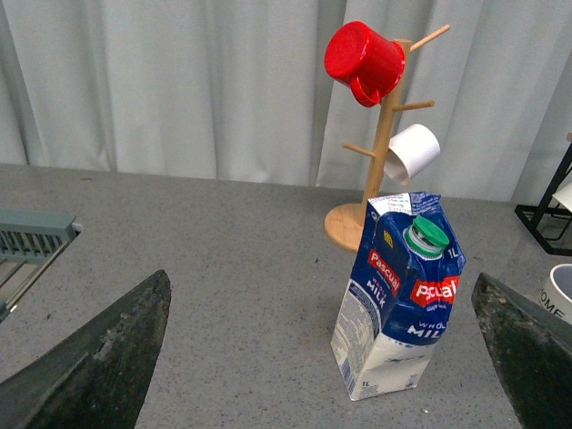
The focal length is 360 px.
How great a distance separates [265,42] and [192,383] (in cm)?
50.2

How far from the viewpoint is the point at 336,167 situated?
688 mm

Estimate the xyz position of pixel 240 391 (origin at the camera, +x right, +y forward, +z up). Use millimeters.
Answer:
(-45, 359, -176)

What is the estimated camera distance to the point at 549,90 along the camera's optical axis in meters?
0.60

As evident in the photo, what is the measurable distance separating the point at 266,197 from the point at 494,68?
0.43 metres

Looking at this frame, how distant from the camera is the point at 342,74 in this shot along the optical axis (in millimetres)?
410

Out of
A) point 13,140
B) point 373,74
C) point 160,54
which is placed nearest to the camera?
point 373,74

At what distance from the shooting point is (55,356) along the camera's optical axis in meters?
0.07

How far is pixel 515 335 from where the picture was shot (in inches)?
3.27

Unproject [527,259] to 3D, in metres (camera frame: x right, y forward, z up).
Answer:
(0.382, 0.570, -0.071)

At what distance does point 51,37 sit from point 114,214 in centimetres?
30.8

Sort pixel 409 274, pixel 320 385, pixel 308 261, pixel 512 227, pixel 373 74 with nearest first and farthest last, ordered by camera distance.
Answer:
pixel 409 274, pixel 320 385, pixel 373 74, pixel 308 261, pixel 512 227

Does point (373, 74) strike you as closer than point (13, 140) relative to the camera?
Yes

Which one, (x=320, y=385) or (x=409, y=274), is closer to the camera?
(x=409, y=274)

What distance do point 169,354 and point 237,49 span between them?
0.47 metres

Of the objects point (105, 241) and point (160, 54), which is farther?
point (160, 54)

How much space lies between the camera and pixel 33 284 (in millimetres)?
461

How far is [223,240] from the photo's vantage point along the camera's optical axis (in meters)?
0.56

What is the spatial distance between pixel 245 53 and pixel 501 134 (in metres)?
0.47

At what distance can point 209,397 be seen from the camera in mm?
351

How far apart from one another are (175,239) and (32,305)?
0.647 ft

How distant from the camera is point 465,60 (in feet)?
1.90

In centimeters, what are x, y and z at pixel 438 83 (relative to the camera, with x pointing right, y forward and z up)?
(25.0, 59.5, 21.5)
